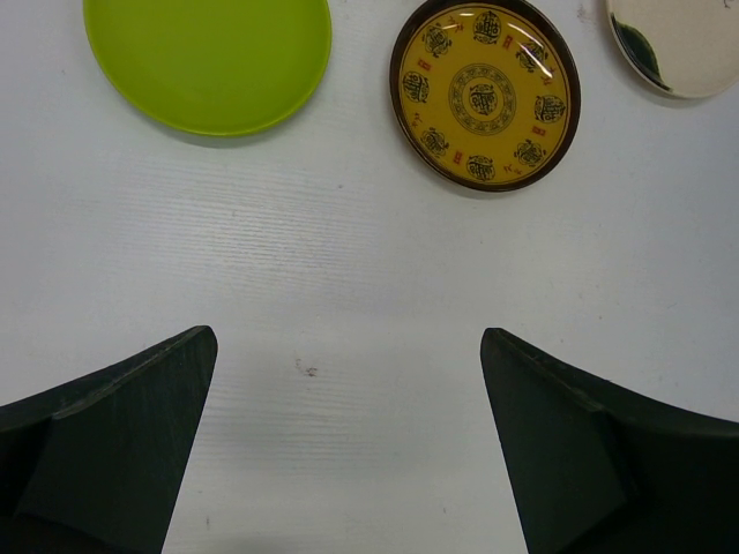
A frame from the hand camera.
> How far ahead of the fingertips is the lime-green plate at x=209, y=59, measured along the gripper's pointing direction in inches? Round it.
9 inches.
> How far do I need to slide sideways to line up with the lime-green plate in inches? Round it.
4 inches left.
